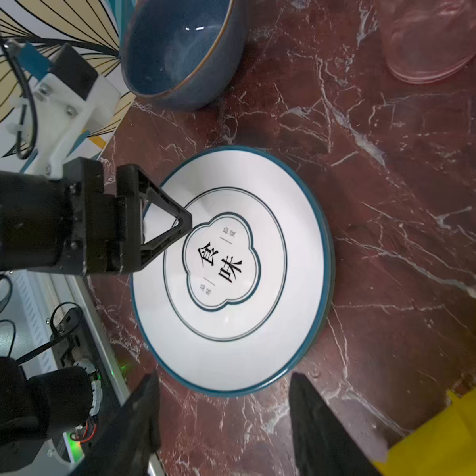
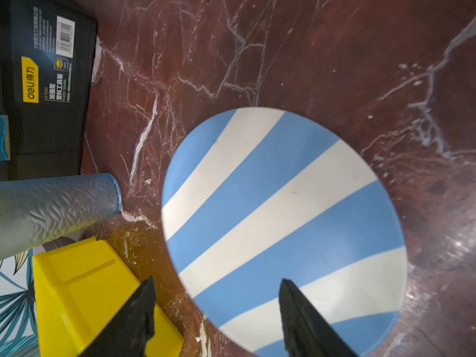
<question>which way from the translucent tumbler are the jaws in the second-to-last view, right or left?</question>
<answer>Left</answer>
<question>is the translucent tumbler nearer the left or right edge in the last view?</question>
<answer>Left</answer>
